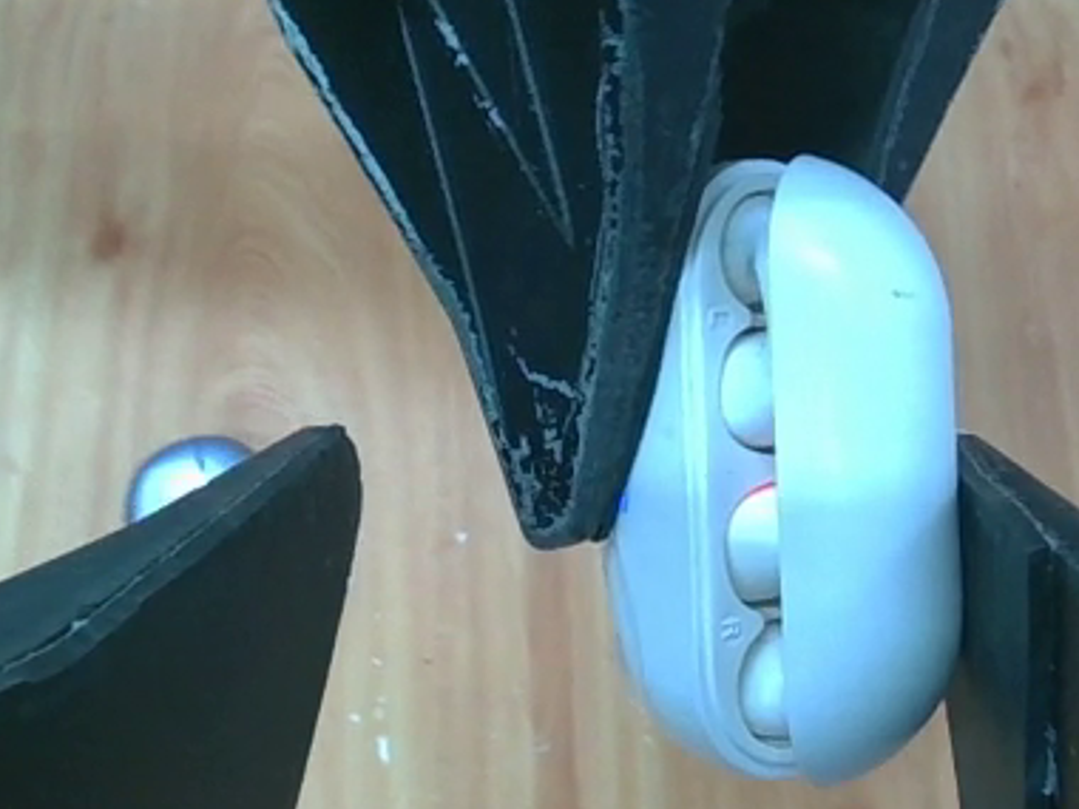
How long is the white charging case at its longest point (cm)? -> 6.3 centimetres
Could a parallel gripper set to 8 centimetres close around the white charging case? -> yes
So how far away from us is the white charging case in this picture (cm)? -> 12.1 centimetres
